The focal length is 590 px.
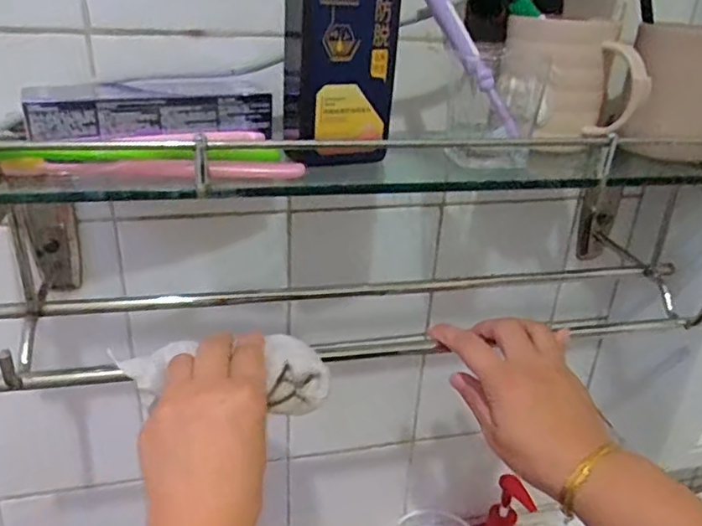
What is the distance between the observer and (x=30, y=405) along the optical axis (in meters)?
0.585

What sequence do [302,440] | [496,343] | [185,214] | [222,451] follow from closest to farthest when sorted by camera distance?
[222,451] → [496,343] → [185,214] → [302,440]

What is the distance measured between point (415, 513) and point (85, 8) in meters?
0.686

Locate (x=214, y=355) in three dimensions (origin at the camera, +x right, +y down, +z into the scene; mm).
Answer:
(-91, 62, 394)

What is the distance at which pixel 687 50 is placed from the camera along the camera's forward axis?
45.9 cm

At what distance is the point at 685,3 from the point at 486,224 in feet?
0.926

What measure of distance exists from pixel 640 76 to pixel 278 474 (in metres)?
0.572

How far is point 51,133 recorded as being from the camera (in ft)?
1.289

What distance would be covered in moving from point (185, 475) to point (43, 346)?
0.953ft

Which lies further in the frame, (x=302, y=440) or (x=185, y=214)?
(x=302, y=440)

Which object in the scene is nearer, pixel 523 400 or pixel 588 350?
pixel 523 400

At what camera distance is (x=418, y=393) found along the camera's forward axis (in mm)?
706

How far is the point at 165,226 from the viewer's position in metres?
0.543

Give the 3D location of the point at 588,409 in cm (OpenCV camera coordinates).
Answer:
(16.8, 10.4, 42.2)

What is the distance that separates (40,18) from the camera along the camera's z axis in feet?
1.506

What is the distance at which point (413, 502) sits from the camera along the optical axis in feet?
2.564

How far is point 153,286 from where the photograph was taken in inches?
21.98

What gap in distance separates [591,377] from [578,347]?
0.044 metres

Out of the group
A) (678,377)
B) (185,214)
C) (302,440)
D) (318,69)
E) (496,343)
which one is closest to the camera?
(318,69)

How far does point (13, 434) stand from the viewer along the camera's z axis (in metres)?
0.595

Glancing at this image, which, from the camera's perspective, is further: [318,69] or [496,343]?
[496,343]

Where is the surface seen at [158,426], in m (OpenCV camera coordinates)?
(-0.115, 0.098, 0.353)

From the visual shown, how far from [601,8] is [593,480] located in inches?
16.90
